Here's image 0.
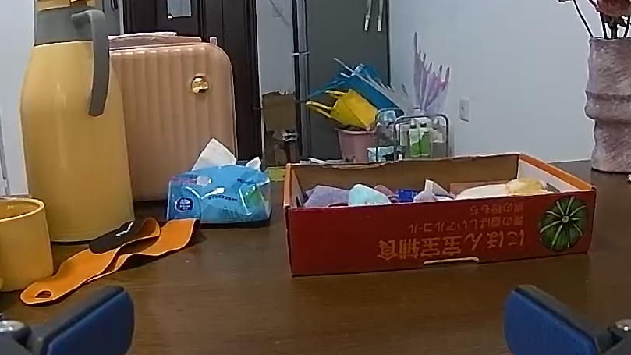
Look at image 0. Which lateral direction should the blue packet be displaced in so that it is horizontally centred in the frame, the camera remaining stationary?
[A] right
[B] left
A
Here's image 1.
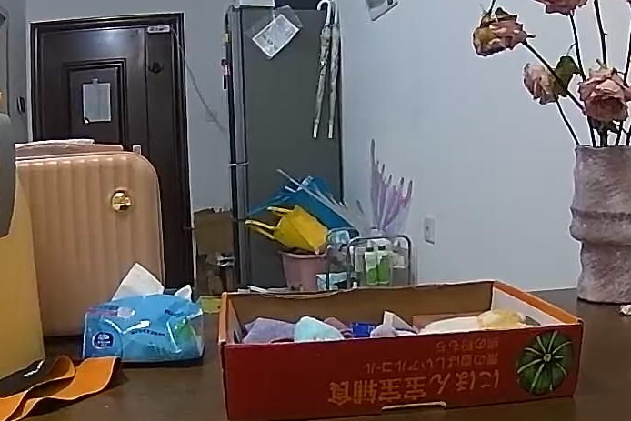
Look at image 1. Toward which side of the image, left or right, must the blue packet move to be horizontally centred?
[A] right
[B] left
A
